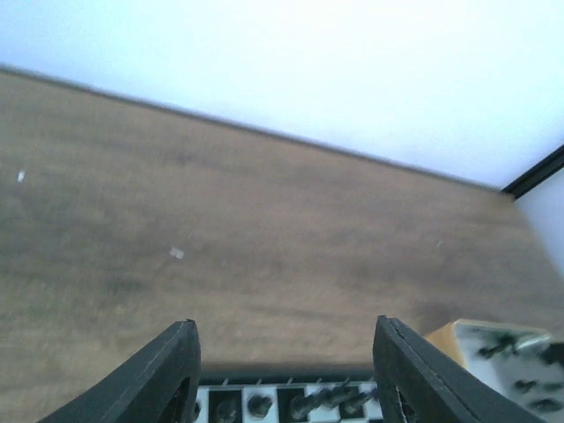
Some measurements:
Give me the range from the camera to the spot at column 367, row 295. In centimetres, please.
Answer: Close to 45.4 cm.
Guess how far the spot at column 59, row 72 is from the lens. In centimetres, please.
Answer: 47.4 cm.
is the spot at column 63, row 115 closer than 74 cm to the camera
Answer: Yes.
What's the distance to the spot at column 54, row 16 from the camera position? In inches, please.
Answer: 16.5 in.
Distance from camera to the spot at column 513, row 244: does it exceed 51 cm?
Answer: Yes.
